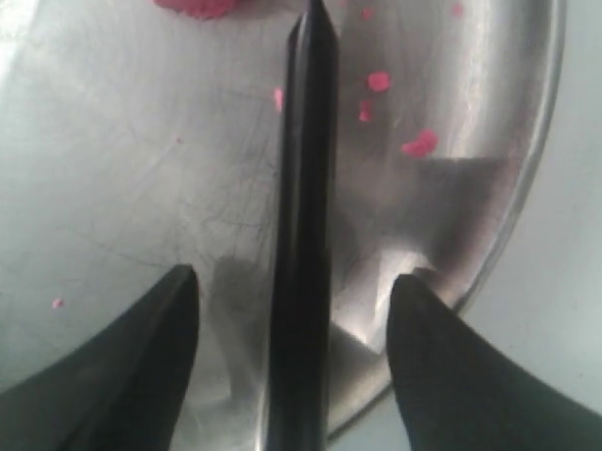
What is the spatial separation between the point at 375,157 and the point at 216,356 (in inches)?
2.69

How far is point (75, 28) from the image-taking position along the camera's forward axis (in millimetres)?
117

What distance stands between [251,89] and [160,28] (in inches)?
1.04

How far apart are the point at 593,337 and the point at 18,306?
16.6 centimetres

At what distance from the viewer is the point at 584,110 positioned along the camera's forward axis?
0.465 ft

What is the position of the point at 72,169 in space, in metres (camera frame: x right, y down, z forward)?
(-0.057, -0.014, 0.122)

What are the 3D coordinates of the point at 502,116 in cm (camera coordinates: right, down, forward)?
(5.8, -3.1, 13.9)

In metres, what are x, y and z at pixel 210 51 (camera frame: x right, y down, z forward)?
(-0.023, -0.043, 0.120)

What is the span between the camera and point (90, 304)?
0.127 metres

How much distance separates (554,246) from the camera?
0.490 ft

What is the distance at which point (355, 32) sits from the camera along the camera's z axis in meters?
0.126

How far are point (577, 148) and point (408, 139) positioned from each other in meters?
0.054

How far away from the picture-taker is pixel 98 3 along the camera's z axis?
0.382 feet

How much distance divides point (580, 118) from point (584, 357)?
0.074 m

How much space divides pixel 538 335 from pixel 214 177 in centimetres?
11.0

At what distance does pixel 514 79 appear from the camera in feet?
0.452

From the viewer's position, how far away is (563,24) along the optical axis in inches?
5.40

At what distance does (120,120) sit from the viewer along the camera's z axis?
0.121 m
